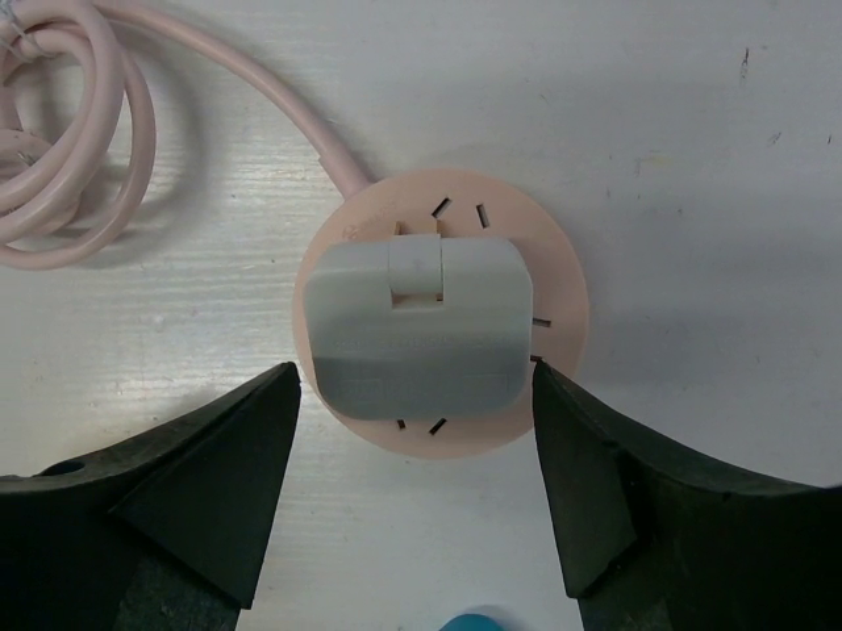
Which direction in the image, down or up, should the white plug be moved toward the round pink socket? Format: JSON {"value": "up"}
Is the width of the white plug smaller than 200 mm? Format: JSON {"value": true}
